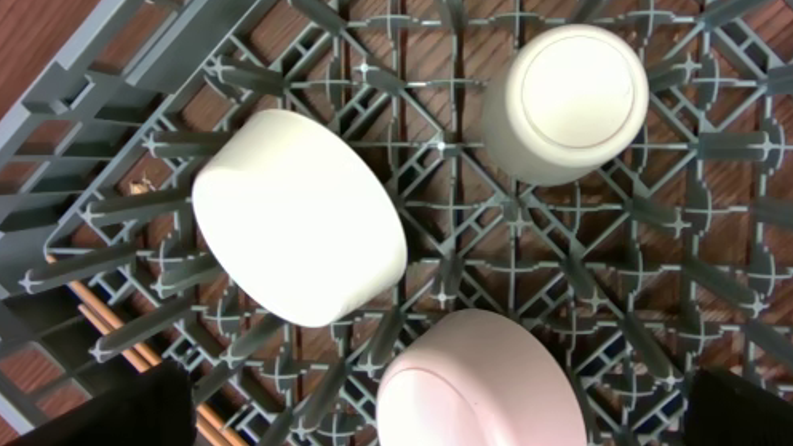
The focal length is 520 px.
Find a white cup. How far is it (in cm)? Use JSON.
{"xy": [299, 221], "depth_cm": 23.2}
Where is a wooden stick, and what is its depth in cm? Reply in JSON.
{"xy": [231, 440], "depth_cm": 35.3}
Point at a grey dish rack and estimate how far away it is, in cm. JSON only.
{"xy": [515, 256], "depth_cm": 33.8}
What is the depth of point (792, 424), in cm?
6.9
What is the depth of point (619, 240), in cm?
33.5
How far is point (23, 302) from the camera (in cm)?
32.9
